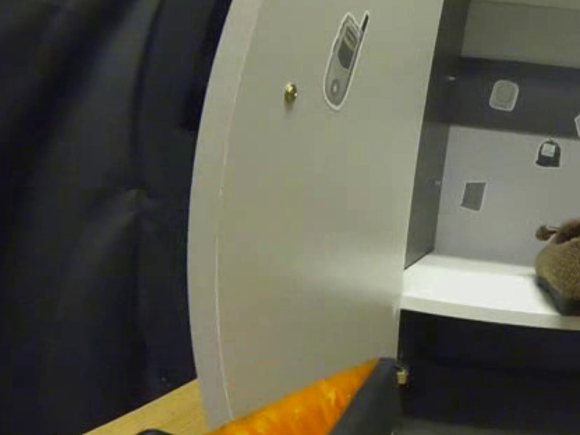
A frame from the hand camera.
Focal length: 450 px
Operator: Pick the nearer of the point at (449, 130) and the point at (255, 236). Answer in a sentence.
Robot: Comparing the point at (449, 130) with the point at (255, 236), the nearer to the camera is the point at (255, 236).
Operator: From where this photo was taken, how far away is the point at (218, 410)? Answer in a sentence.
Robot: The scene depth at the point at (218, 410) is 16.6 centimetres.
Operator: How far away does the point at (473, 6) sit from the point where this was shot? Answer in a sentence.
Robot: The point at (473, 6) has a depth from the camera of 55.5 centimetres.
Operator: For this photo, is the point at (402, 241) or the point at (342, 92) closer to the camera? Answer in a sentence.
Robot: Checking the point at (402, 241) against the point at (342, 92), the one with less depth is the point at (342, 92).
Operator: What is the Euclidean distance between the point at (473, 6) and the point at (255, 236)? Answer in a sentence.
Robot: The 3D distance between the point at (473, 6) and the point at (255, 236) comes to 59.2 centimetres.
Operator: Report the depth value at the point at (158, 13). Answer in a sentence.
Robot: Along the camera's viewing axis, the point at (158, 13) is 93.5 centimetres out.
